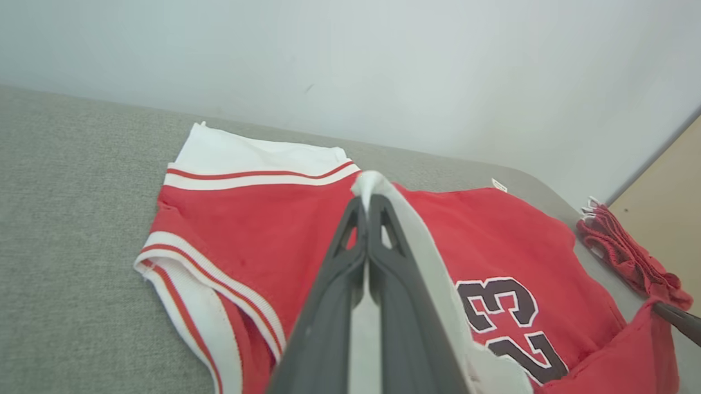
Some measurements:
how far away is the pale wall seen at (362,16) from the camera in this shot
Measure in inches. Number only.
19.2

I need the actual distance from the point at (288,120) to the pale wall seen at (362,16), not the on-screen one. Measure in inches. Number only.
7.7

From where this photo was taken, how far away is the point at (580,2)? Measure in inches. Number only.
23.0

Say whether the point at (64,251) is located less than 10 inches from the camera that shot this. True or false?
True

